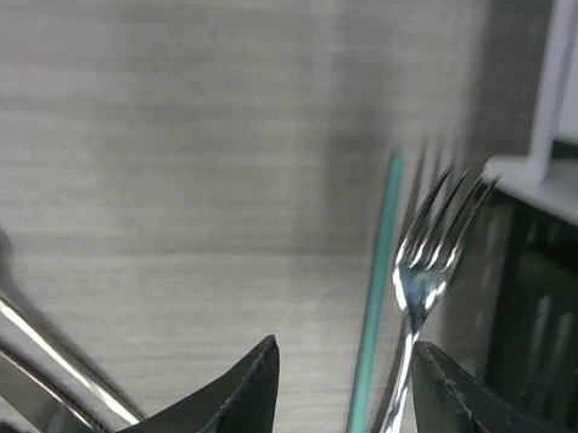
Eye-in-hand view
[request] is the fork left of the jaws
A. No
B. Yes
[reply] A. No
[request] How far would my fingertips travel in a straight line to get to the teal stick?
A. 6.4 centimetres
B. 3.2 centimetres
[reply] A. 6.4 centimetres
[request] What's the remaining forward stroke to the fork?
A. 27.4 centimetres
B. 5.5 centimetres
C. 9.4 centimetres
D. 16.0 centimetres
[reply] B. 5.5 centimetres
